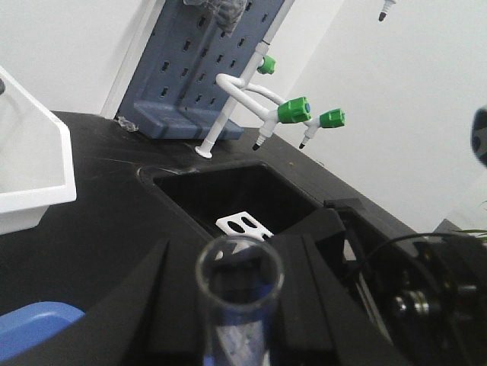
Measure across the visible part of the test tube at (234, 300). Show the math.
Real size ~ 1.7 cm
Edge pixels: (199, 300), (277, 300)
Size in pixels = 277 - 199 = 78 px
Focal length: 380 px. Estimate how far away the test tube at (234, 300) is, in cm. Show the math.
Depth = focal length * real size / size in pixels = 380 * 1.7 / 78 = 8.3 cm
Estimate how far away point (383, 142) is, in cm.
122.4
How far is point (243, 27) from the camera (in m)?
0.901
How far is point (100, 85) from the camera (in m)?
0.764
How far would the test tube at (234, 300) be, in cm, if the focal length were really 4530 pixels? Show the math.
Depth = focal length * real size / size in pixels = 4530 * 1.7 / 78 = 98.7 cm
